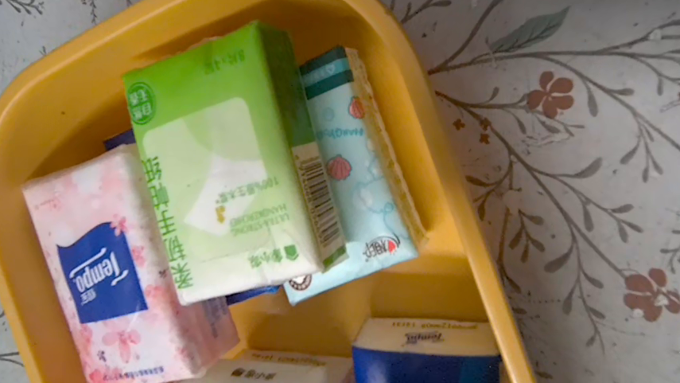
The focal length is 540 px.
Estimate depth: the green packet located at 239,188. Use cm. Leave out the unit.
16.5
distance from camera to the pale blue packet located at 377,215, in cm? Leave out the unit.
18.9
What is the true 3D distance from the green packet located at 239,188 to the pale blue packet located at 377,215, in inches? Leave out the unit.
1.9
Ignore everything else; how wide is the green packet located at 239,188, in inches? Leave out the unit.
2.2
